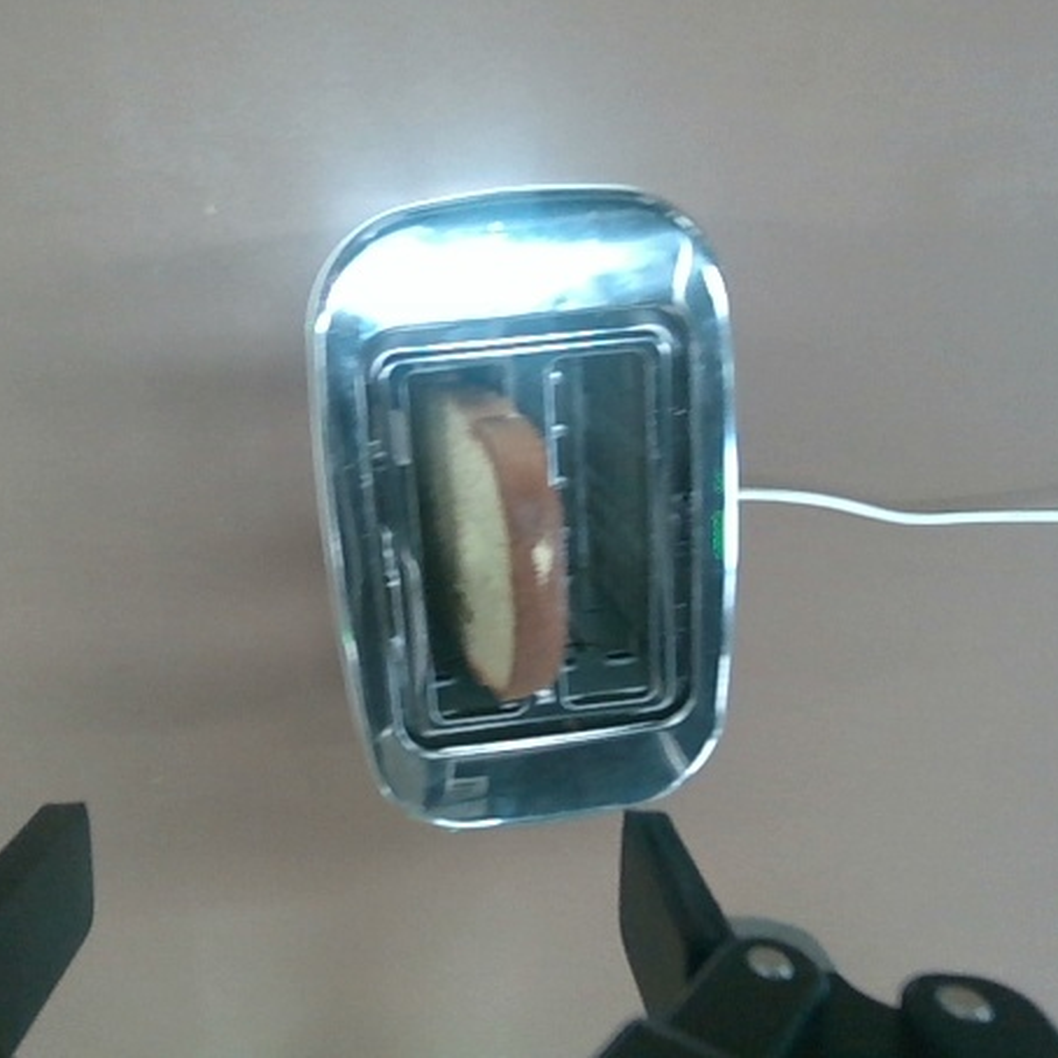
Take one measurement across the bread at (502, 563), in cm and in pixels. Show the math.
True size ≈ 10.7 cm
Edge pixels: (476, 390), (522, 694)
Apparent size = √((522 − 476)² + (694 − 390)²) = 307 px
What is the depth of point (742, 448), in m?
0.528
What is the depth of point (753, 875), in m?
0.604
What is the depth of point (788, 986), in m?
0.100
